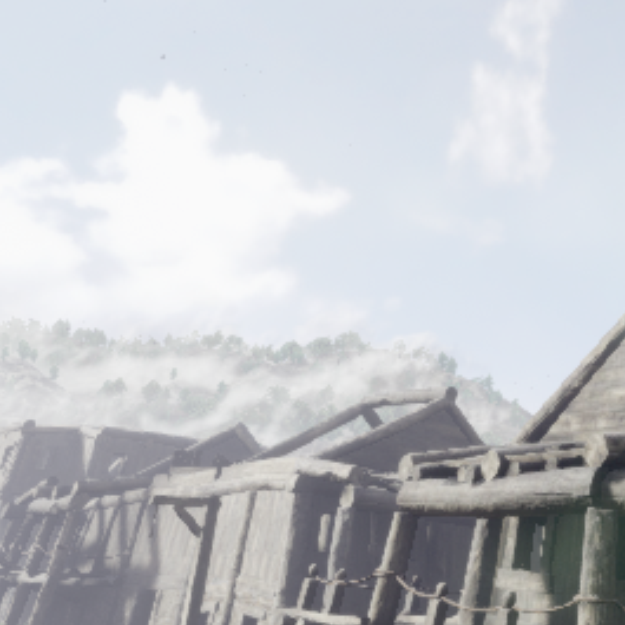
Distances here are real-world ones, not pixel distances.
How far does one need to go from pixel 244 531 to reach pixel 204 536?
3.19m

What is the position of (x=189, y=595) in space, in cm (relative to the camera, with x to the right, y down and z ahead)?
(-234, 606, 1851)

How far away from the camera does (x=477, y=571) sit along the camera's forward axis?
45.5 ft

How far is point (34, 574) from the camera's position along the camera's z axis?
2720 cm

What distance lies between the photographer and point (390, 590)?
1292cm

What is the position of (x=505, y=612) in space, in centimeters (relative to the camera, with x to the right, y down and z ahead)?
(266, 393, 1024)

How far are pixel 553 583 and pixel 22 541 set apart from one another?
74.5 feet

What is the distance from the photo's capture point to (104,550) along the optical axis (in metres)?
29.6

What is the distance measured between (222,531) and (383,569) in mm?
10616

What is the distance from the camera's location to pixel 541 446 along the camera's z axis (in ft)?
39.6

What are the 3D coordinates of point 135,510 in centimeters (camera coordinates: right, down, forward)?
(-543, 648, 2855)

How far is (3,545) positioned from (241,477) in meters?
13.5

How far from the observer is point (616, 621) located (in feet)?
36.7

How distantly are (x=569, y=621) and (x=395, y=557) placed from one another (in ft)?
9.68

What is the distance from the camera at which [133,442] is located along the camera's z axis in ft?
125

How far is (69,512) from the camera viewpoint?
27.0 metres

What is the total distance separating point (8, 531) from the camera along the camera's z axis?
32566mm

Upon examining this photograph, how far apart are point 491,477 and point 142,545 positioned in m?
18.0
